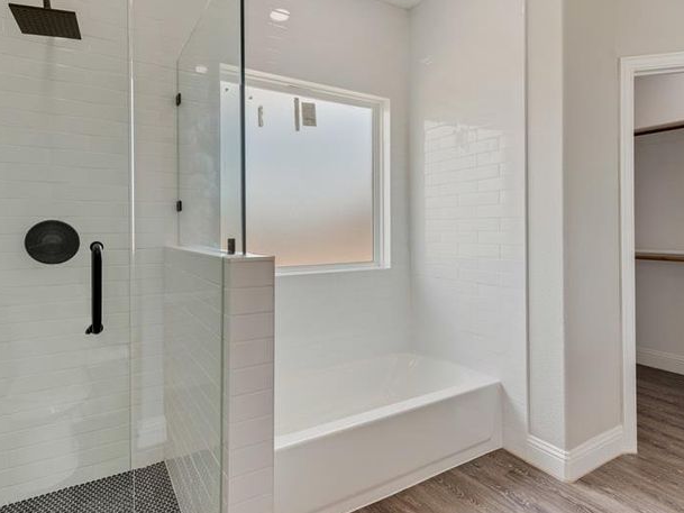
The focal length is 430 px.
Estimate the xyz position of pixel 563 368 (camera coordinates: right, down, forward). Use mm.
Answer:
(1062, 531, 2122)

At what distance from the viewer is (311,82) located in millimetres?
2545

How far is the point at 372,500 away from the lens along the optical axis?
1946 mm

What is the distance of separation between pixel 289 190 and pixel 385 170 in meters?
0.72

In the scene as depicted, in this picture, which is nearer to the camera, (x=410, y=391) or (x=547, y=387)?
(x=547, y=387)

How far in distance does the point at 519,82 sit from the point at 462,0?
0.73 metres

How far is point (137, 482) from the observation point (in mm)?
1931

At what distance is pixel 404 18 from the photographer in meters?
2.91

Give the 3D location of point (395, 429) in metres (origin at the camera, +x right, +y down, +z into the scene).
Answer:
(0.24, 0.76, 1.98)

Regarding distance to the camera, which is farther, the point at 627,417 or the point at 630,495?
the point at 627,417

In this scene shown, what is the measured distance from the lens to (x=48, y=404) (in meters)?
1.83

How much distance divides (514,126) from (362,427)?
1.69 metres

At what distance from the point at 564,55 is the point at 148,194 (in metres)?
2.09

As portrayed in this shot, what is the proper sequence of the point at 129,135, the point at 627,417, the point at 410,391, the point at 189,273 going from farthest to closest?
1. the point at 410,391
2. the point at 627,417
3. the point at 129,135
4. the point at 189,273

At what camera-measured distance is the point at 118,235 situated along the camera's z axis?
1936 millimetres

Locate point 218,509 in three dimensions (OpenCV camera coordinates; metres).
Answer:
(-0.38, 0.77, 1.37)

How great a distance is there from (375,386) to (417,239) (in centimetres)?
101

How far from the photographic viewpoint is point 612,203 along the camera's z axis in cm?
225

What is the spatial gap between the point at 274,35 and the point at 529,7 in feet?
4.52

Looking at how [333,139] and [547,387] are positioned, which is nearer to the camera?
[547,387]

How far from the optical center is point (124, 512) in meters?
1.79

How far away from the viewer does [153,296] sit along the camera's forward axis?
204 centimetres

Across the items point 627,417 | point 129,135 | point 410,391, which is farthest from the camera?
point 410,391
